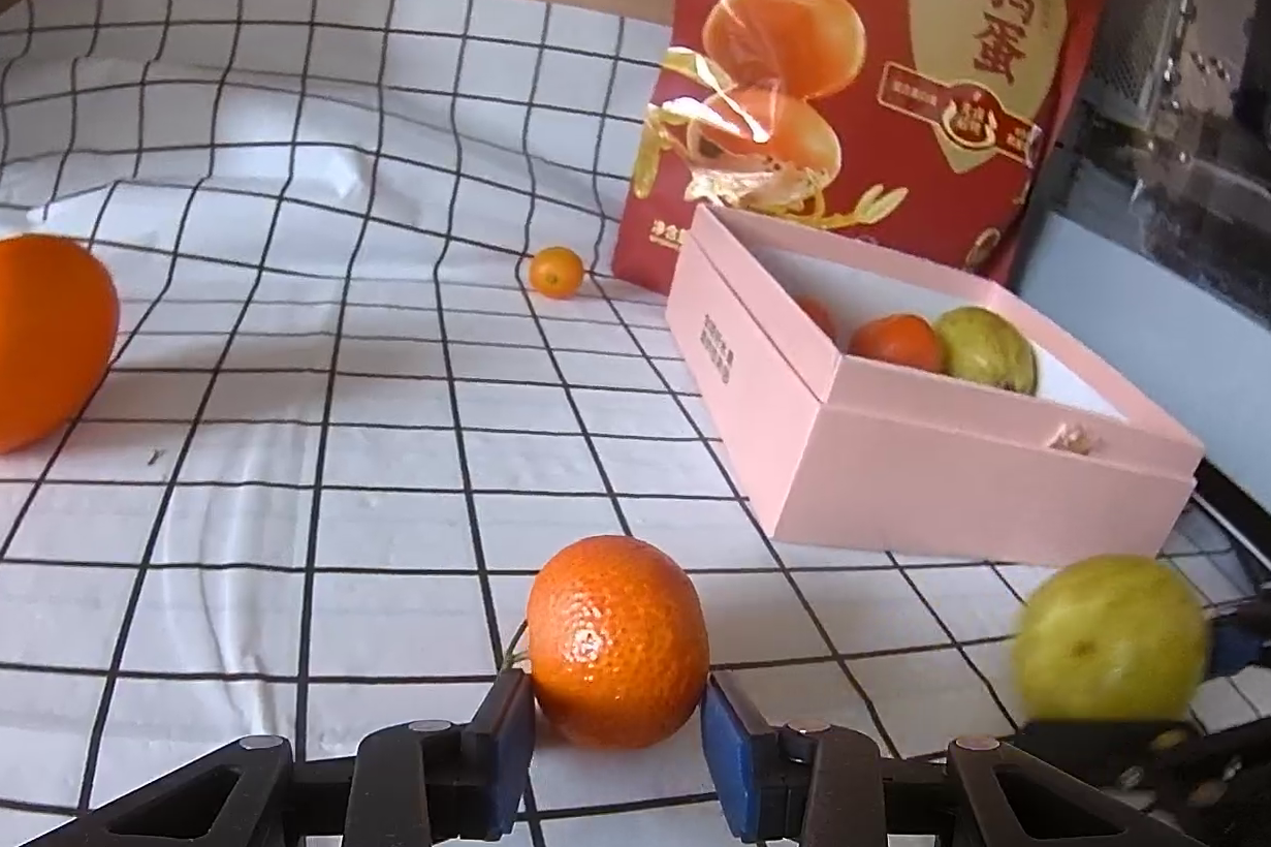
Query: Any idea how wide the small orange at <617, 629> is? Tell me briefly.
Result: Somewhere near 3.4 cm.
Query: Estimate the true distance between the small orange at <617, 629> and the pink box at <847, 452>. Tell me briefly.
Result: Looks like 13.0 cm.
Query: Tell me the distance from the camera to the small orange at <617, 629>. Tell me briefly.
Result: Roughly 13.7 cm.
